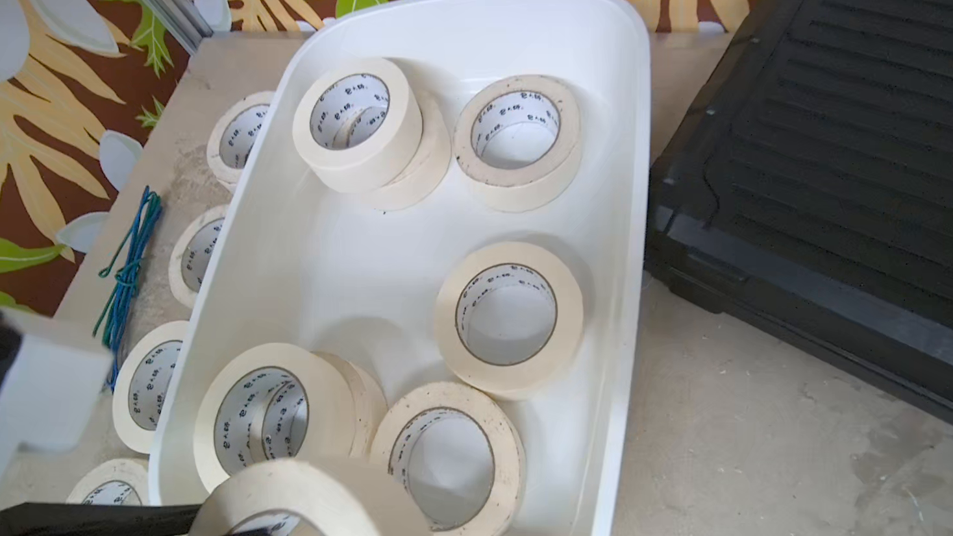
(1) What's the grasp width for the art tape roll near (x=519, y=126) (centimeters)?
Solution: I'd estimate 11.0 cm.
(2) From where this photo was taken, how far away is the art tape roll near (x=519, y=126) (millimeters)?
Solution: Roughly 435 mm from the viewpoint.
